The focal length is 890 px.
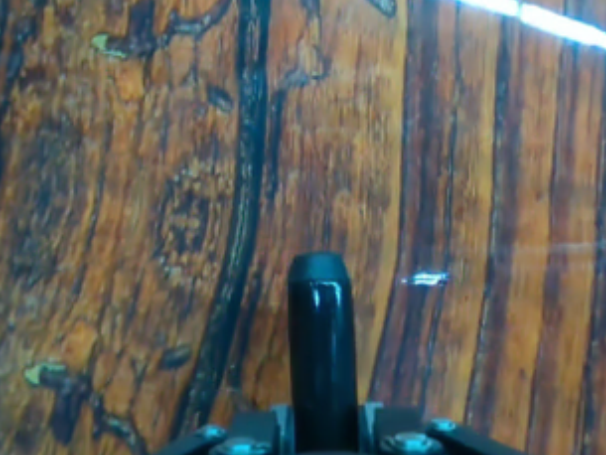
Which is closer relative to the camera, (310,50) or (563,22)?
(310,50)

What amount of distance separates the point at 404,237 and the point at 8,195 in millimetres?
131

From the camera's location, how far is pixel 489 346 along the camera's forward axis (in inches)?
12.62

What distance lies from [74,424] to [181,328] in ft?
0.139

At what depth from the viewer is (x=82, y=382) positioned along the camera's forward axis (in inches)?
11.13

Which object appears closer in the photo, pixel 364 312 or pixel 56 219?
pixel 56 219

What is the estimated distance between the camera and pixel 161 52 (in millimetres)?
297

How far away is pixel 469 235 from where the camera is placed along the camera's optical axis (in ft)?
1.058

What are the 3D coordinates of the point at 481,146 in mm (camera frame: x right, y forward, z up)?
(66, 327, 30)

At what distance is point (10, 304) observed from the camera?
0.279 m

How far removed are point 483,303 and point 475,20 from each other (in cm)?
10.5

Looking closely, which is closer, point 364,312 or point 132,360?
point 132,360

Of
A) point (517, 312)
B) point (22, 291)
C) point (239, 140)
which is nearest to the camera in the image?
point (22, 291)

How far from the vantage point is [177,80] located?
0.298 m

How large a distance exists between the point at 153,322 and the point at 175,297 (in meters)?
0.010

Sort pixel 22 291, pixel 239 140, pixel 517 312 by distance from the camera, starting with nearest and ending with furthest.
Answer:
pixel 22 291 → pixel 239 140 → pixel 517 312

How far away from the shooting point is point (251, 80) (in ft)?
1.000

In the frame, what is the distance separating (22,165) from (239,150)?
68 mm

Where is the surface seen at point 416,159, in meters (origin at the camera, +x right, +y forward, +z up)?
(0.041, 0.319, 0.024)

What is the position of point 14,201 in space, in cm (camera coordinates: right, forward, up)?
(-8.9, 28.2, 0.8)

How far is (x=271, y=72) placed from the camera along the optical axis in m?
0.307

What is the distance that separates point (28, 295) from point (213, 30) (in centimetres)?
10.4

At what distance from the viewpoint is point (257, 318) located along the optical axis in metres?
0.299
